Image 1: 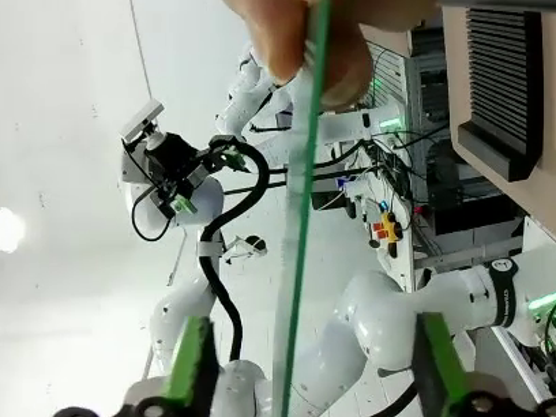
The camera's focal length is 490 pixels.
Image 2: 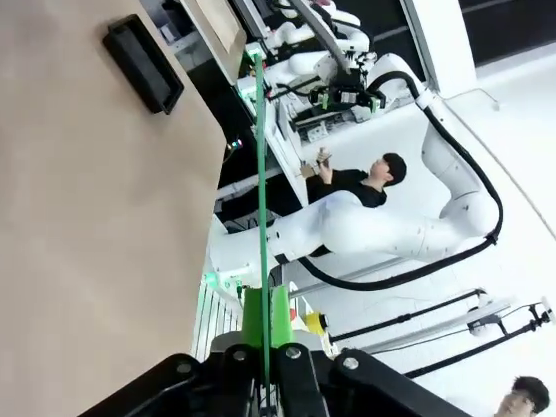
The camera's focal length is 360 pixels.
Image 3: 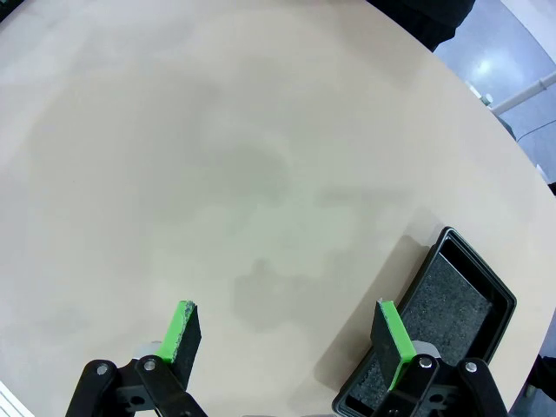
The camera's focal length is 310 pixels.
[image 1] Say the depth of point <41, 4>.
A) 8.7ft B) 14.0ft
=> B
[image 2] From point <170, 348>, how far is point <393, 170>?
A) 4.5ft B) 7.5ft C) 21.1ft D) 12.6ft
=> B
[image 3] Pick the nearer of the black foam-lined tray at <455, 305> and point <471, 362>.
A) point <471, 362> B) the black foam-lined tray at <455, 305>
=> A
